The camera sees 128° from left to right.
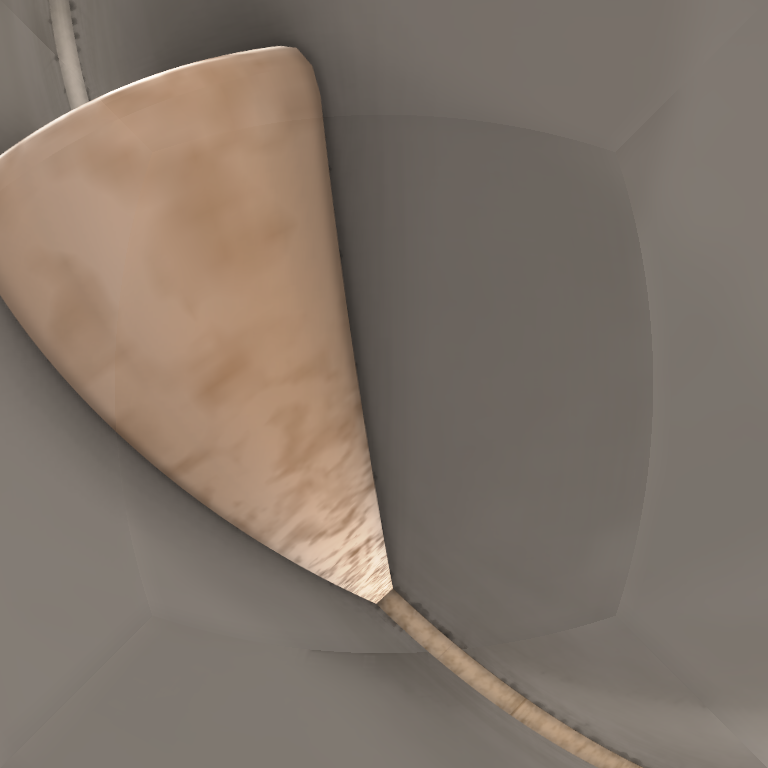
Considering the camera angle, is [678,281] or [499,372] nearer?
[678,281]

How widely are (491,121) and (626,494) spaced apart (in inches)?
3.92

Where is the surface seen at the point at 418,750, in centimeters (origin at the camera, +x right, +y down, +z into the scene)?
(1.3, 13.3, 7.3)

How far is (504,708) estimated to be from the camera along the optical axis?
0.917 m

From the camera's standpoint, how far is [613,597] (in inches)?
4.22

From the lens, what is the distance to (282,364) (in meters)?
0.131

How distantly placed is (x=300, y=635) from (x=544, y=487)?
0.110m

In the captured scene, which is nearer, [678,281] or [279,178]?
[678,281]

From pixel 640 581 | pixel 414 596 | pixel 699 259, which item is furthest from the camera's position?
pixel 414 596

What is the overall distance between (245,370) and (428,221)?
3.22 inches

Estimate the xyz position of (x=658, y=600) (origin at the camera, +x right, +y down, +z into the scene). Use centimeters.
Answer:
(10.7, 8.4, 8.4)

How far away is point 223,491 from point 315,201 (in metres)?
0.132

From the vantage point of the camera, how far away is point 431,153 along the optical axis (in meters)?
0.065

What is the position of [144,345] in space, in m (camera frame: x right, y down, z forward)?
(-0.070, -0.011, 0.083)

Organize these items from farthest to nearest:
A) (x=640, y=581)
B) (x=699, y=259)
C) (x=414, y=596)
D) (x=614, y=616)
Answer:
(x=414, y=596)
(x=614, y=616)
(x=640, y=581)
(x=699, y=259)

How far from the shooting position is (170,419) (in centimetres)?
10.4

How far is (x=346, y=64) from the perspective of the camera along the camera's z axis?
61mm

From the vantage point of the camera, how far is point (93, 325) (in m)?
0.067

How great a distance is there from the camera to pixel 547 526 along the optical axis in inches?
4.69

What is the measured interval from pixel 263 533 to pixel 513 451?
16.8cm

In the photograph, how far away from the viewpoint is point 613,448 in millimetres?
74

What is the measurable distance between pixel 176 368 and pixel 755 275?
14.2 centimetres

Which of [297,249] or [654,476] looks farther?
[297,249]
